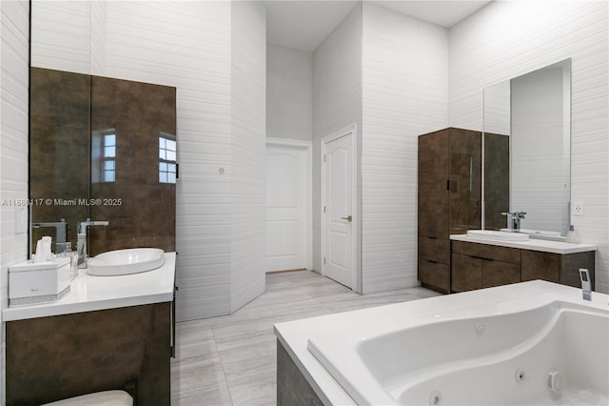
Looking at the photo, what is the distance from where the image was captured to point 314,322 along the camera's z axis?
130 cm

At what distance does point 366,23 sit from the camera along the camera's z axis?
11.6 feet

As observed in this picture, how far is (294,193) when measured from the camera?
478cm

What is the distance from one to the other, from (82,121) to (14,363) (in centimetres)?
145

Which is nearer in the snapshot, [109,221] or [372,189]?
[109,221]

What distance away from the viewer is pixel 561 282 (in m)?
2.30

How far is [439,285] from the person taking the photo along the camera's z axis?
3.54 metres

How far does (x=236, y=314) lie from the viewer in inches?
117

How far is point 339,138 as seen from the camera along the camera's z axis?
4086 millimetres

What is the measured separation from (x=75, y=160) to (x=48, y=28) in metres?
0.72

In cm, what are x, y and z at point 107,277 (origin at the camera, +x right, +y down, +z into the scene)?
(-106, 40, 157)

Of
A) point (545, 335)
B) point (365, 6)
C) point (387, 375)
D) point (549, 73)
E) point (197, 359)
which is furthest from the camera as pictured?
point (365, 6)

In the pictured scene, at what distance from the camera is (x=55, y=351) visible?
3.74ft

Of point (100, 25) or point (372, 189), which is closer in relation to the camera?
point (100, 25)

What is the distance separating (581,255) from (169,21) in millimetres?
4225

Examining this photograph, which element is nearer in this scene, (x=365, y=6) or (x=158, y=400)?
(x=158, y=400)

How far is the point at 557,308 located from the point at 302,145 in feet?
12.5

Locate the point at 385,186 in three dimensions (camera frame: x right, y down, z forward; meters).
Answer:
(1.04, -0.21, 3.71)

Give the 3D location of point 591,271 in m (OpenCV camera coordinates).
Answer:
(2.46, 0.58, 2.50)

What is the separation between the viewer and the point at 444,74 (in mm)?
4066

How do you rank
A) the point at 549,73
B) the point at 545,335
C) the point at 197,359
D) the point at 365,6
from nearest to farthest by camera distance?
1. the point at 545,335
2. the point at 197,359
3. the point at 549,73
4. the point at 365,6

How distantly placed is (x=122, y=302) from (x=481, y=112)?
407cm

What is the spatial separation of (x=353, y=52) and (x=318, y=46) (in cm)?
110
